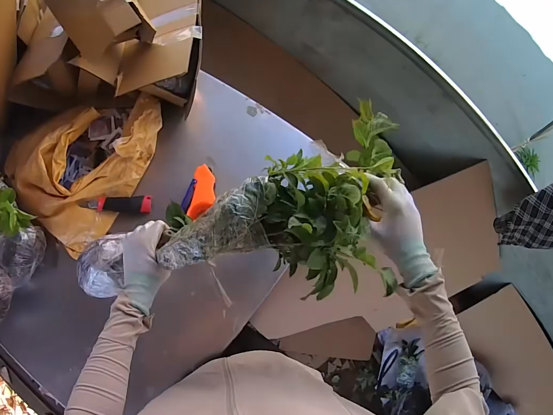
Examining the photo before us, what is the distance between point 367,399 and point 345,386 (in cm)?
16.8

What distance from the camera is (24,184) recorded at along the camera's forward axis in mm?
563

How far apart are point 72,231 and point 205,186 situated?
0.326 m

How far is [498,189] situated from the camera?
3.063ft

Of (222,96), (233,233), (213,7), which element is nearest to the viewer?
(233,233)

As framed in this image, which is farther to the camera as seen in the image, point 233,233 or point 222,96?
point 222,96

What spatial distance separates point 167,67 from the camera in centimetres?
59.2

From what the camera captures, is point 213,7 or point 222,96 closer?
point 222,96

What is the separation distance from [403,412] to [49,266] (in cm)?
177.4

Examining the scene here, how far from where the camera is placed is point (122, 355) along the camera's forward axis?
0.396m

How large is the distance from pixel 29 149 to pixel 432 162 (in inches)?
48.00

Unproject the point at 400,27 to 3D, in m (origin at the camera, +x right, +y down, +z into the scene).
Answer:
(0.756, -1.028, 1.574)

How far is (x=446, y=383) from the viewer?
0.374 meters

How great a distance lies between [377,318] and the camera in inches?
58.43

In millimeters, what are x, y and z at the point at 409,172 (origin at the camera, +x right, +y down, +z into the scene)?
(472, -130, 1083)

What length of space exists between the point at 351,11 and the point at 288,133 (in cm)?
41.3

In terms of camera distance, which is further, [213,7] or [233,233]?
[213,7]

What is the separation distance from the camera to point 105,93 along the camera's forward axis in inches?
28.22

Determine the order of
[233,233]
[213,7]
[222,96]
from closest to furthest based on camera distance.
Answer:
[233,233] < [222,96] < [213,7]

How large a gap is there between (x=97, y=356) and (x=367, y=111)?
751 millimetres

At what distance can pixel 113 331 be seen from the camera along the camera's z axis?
405 millimetres

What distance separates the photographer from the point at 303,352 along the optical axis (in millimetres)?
1448

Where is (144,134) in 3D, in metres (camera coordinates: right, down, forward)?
(-0.281, -0.164, 0.657)
